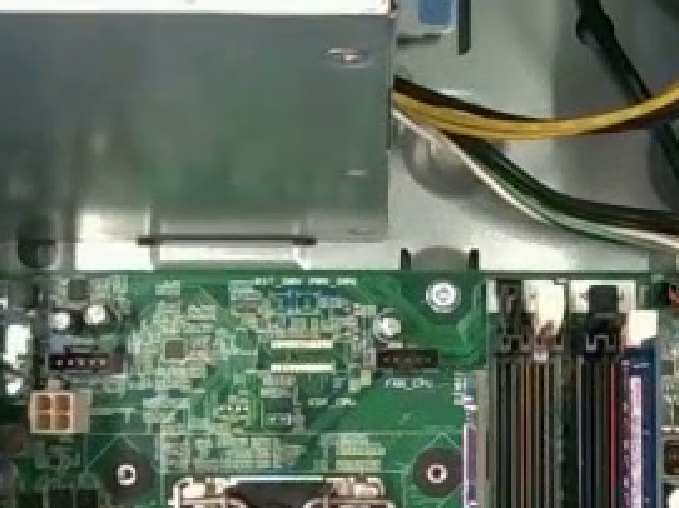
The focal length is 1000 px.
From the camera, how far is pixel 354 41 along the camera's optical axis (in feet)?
0.38

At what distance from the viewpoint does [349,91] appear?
133 mm

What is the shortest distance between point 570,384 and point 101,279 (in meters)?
0.12

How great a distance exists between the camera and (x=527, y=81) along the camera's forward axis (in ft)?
0.86

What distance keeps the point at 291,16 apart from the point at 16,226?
0.498 ft

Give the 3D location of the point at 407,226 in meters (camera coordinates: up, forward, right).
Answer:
(0.007, 0.258, 0.018)

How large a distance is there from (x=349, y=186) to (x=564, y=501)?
0.10 meters

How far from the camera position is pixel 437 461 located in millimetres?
238

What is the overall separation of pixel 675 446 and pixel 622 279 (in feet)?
0.14

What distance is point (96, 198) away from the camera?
20.7 cm

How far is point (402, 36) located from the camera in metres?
0.26

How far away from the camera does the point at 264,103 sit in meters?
0.14

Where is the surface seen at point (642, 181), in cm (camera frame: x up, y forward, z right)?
(1.9, 25.8, 7.9)

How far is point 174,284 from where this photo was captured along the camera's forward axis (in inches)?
9.74

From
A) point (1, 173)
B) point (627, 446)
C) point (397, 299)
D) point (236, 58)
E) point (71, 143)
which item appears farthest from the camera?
point (397, 299)

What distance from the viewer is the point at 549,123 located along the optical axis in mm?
218

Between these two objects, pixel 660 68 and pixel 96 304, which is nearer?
pixel 96 304

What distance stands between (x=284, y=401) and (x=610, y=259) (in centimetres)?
9.0

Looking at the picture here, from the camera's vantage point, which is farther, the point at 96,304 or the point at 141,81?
the point at 96,304

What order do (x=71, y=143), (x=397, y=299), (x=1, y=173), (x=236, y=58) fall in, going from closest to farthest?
(x=236, y=58)
(x=71, y=143)
(x=1, y=173)
(x=397, y=299)

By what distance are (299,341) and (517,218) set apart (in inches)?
2.53

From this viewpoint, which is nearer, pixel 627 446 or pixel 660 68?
pixel 627 446

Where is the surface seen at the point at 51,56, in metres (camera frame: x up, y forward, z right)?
(0.023, 0.122, -0.033)
